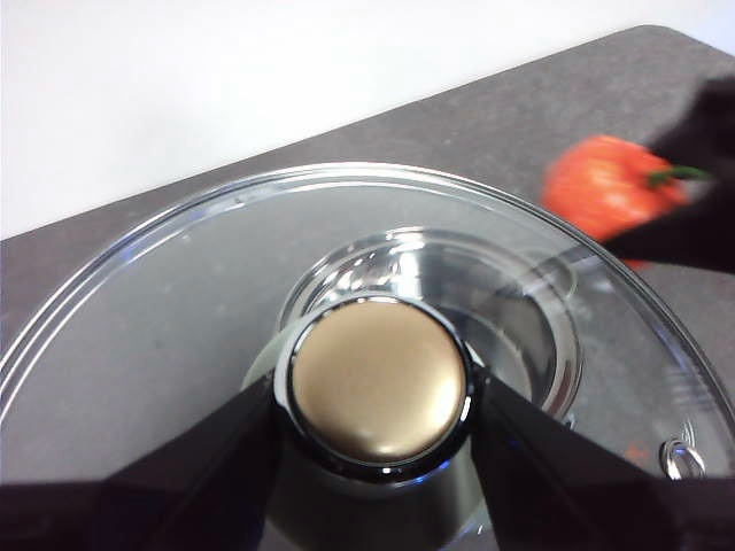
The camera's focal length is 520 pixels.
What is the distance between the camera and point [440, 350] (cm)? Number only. 11.1
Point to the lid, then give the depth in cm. [173, 299], 19.7 cm
